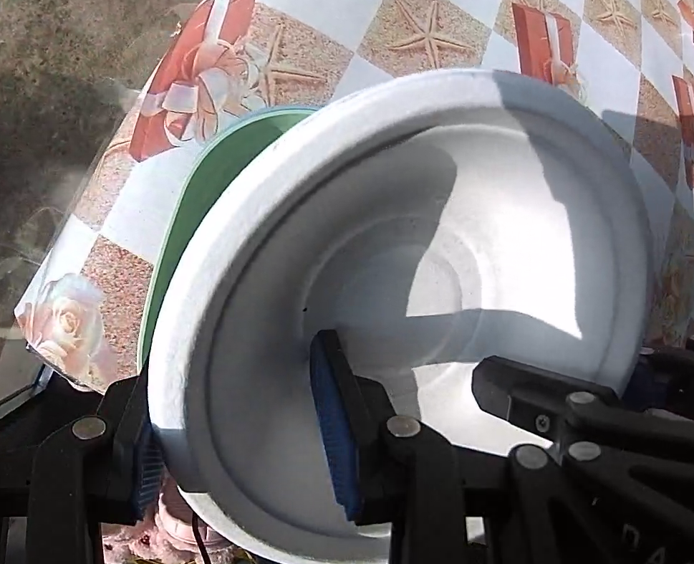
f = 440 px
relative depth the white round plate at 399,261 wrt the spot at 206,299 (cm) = 5
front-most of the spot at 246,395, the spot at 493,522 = spot at 493,522
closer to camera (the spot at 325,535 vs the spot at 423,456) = spot at 423,456
